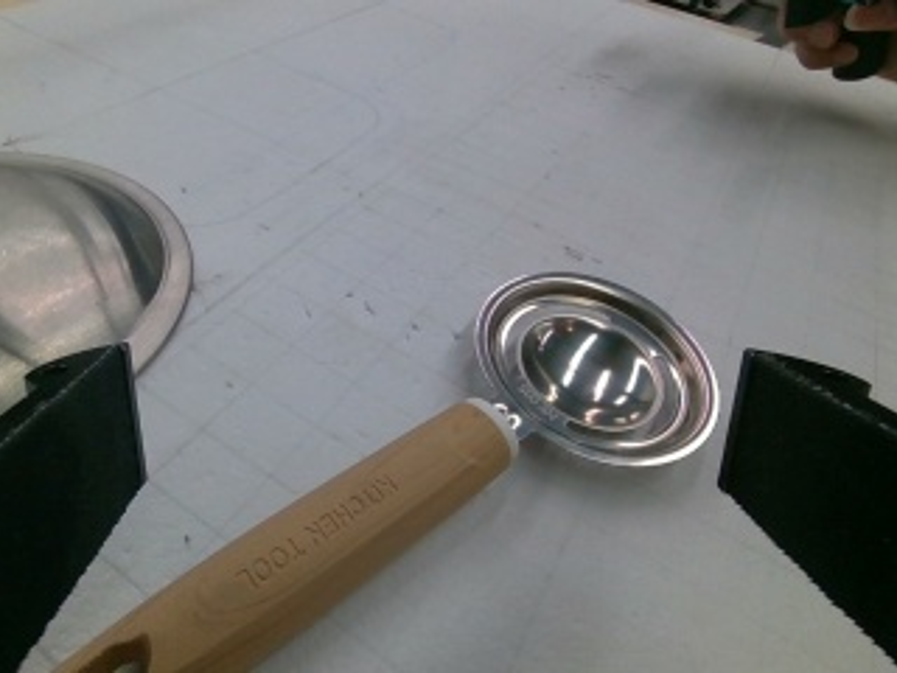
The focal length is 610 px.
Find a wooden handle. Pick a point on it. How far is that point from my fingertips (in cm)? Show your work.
Where the fingertips would meet: pixel (422, 377), depth ~ 11.4 cm
Wooden handle: pixel (259, 590), depth ~ 12.1 cm
Ahead = object depth - fingertip depth = 12.1 - 11.4 = 0.7 cm
Right of the fingertips ~ -3.2 cm
Down from the fingertips ~ 4.3 cm
Distance = sqrt(ahead**2 + right**2 + down**2) = sqrt(0.7**2 + (-3.2)**2 + 4.3**2) = 5.4 cm
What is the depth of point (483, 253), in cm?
24.2
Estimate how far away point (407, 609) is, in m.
0.139
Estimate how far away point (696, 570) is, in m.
0.156
